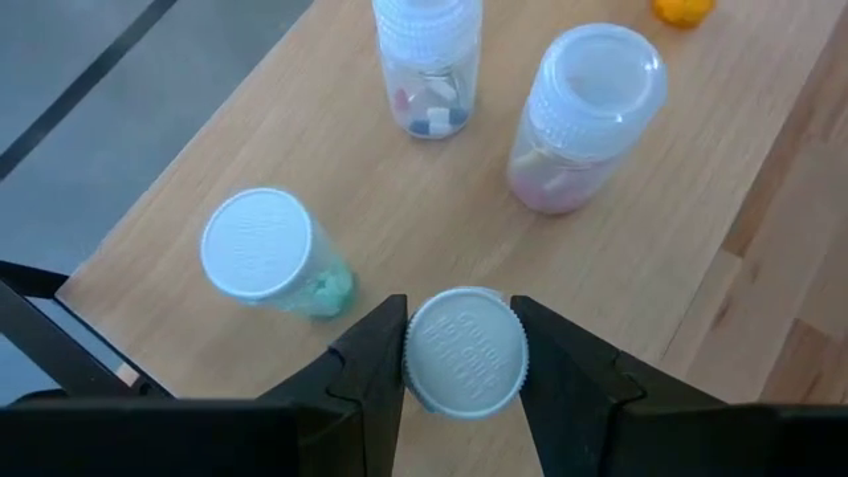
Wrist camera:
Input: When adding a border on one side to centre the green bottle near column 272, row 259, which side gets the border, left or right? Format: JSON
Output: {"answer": "left"}
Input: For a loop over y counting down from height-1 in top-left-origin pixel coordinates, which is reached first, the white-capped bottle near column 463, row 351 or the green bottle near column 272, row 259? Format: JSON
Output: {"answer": "the white-capped bottle"}
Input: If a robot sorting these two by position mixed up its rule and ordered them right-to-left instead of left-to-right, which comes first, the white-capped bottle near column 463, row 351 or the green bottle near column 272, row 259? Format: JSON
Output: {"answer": "the white-capped bottle"}
